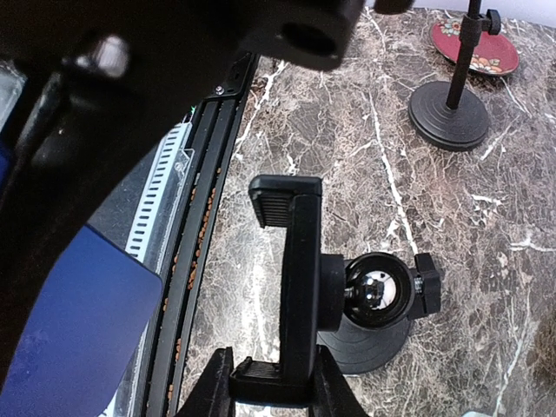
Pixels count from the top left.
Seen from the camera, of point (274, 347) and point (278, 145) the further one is point (278, 145).
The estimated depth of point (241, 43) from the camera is 0.039 m.
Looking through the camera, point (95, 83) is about 0.031 m away.
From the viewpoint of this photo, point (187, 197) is 0.380 m away.
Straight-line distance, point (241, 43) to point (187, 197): 0.356 m.
